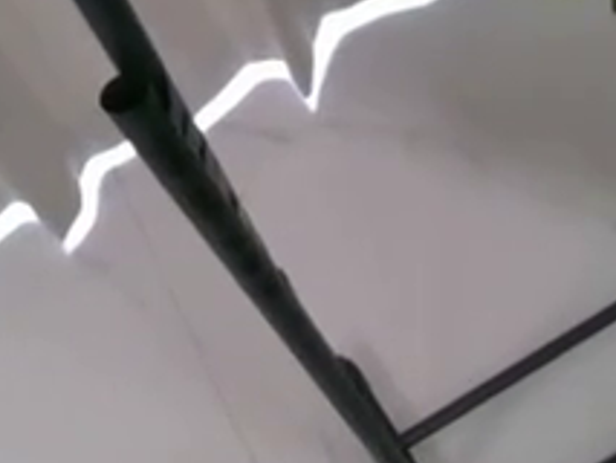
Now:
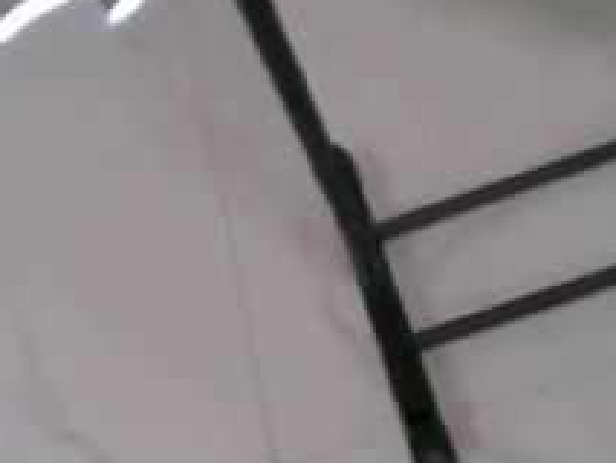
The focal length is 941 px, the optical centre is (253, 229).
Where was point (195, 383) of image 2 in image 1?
out of view
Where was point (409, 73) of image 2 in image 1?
[384, 261]
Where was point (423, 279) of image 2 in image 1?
out of view
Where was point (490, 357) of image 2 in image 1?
out of view
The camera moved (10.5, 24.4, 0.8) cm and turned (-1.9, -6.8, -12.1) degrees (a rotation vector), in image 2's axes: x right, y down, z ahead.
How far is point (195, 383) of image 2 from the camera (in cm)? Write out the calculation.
Same point in image 1: out of view, so can't triangulate
Estimated depth ≈ 101.6 cm
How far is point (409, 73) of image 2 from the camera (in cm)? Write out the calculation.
Same point in image 1: (384, 261)
Lens distortion: small
With the camera's turn undone = (384, 261) rotated by (1.9, 6.8, 12.1) degrees = (493, 270)
Shift in y = 270 − 73 = 197 px
Pixels from centre = 270 − 229 = 41 px
Depth = (focal length × move down − pixels from centre × move ahead) / shift = (941 × 24.4 − 41 × 0.8) / 197 = (22960.4 − 32.8) / 197 = 22927.6 / 197 = 116.4 cm
